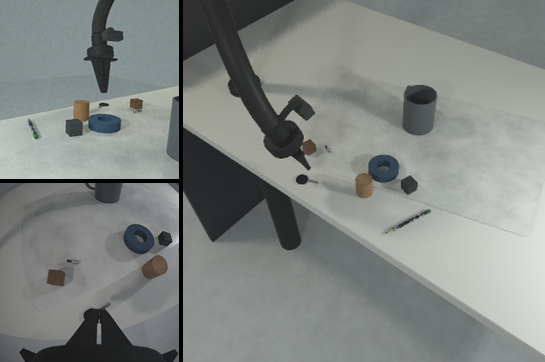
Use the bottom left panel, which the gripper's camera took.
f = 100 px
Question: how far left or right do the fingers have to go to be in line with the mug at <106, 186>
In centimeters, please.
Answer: Right 1.9 centimetres.

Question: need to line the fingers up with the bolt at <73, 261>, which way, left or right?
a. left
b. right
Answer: a

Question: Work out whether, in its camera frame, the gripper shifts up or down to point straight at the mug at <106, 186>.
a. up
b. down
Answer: a

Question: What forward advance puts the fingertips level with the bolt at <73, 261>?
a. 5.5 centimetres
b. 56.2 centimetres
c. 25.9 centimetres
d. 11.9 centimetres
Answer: a

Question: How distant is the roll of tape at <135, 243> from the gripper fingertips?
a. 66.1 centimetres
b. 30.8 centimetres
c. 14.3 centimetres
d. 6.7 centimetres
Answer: c

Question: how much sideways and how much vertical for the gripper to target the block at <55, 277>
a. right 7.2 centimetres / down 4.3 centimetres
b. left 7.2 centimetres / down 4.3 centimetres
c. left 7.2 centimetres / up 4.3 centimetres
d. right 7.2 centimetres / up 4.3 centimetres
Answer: c

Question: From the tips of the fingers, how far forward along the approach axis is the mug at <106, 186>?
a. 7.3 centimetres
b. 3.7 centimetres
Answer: a

